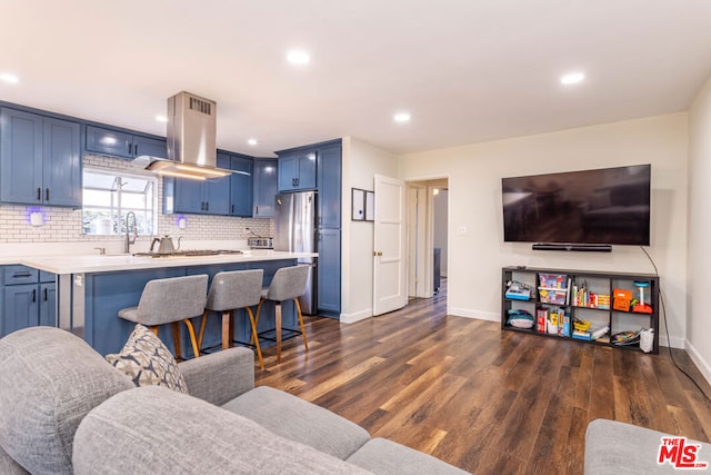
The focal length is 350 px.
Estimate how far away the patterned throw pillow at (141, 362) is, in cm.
112.5
